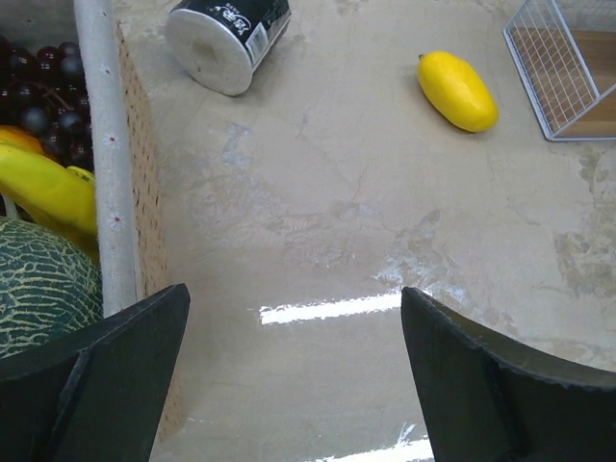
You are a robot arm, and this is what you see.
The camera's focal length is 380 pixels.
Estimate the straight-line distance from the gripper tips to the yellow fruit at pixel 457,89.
Approximately 39.3 centimeters
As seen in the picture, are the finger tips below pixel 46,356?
No
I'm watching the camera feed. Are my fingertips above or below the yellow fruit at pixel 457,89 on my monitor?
Below
